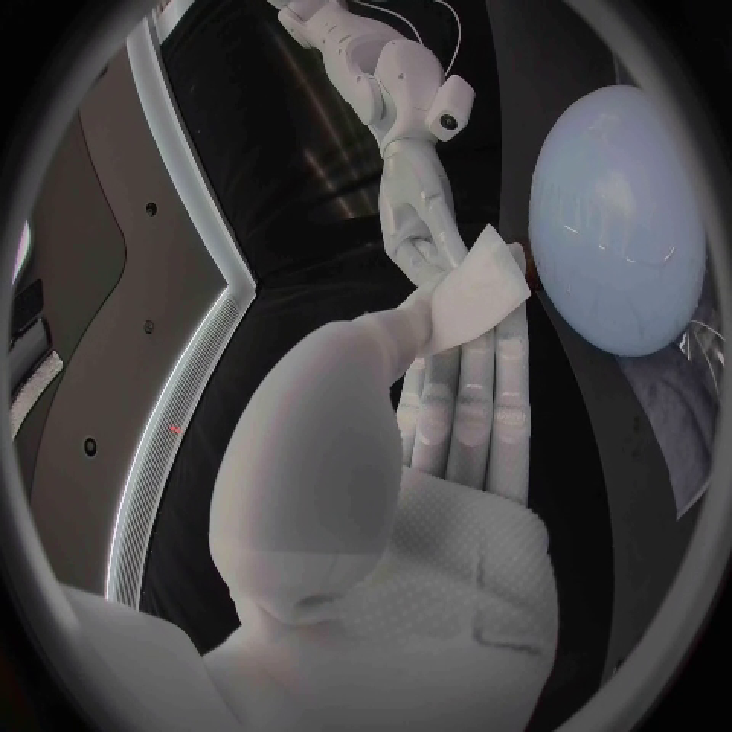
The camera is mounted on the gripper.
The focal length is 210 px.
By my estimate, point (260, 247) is 124.5 cm from the camera.
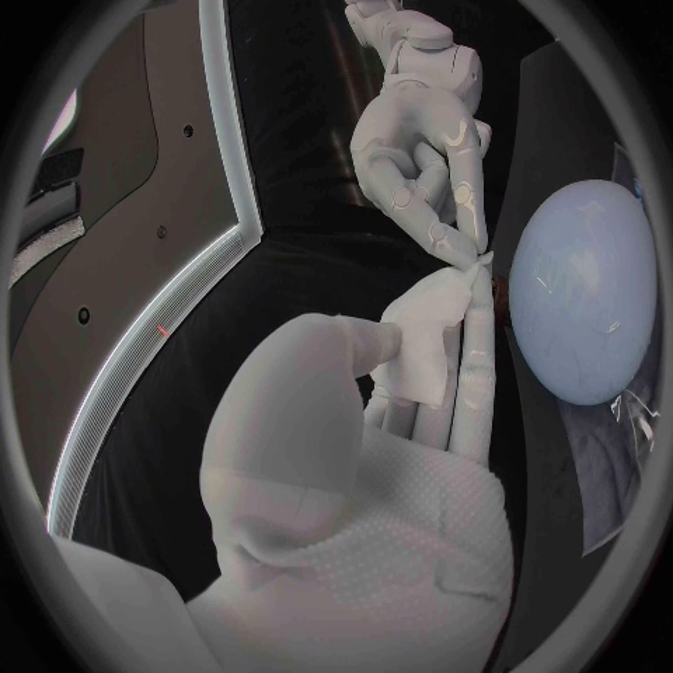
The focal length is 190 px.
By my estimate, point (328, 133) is 87.6 cm from the camera.
